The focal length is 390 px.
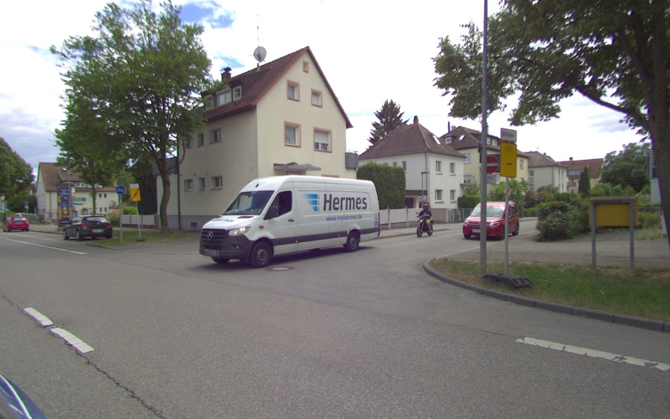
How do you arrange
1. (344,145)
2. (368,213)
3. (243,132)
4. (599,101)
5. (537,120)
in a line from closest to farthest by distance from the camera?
1. (599,101)
2. (537,120)
3. (368,213)
4. (243,132)
5. (344,145)

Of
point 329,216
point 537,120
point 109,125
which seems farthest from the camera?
point 109,125

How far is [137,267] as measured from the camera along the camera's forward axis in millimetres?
10830

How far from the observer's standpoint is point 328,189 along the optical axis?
42.1 feet

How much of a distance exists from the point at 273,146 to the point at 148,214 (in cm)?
1584

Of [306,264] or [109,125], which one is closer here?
[306,264]

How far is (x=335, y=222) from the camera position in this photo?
12.9 metres

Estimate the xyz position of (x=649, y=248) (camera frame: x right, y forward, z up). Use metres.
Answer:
(9.41, 11.83, -1.12)

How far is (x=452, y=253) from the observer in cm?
1369

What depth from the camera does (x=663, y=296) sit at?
19.3 feet

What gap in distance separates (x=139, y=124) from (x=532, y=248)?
18.2 meters

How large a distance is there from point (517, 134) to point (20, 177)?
65.2 metres

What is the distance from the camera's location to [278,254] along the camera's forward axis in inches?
430

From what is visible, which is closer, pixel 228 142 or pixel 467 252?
pixel 467 252

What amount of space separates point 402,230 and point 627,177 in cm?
4521

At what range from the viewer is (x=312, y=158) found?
24.4m

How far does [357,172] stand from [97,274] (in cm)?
2115

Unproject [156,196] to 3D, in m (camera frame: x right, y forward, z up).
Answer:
(-14.75, 31.50, 1.02)

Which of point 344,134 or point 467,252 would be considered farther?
point 344,134

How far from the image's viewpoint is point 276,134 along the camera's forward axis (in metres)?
22.1

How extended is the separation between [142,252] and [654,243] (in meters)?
17.9

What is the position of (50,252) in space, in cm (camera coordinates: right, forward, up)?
(-1190, 1577, -174)

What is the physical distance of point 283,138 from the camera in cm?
2253
